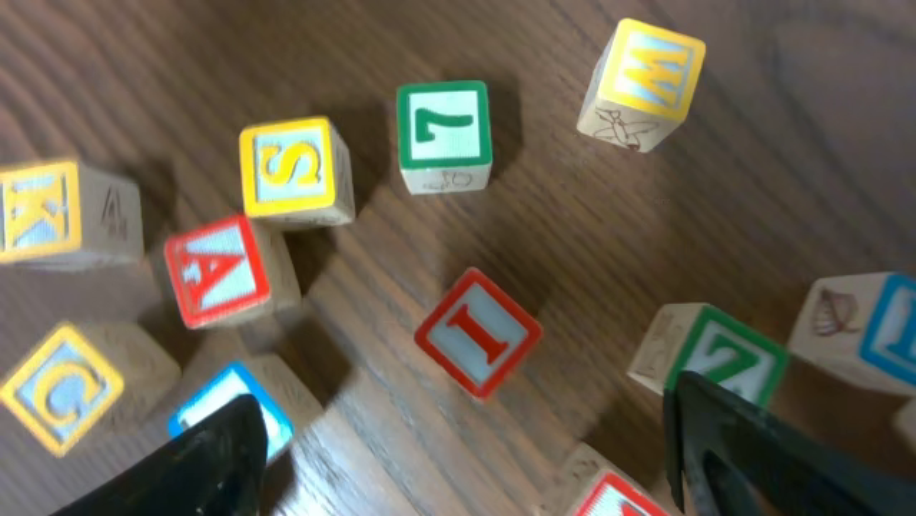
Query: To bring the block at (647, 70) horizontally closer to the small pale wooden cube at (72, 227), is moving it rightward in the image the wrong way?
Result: Yes
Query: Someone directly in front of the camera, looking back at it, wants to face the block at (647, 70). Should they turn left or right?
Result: Left
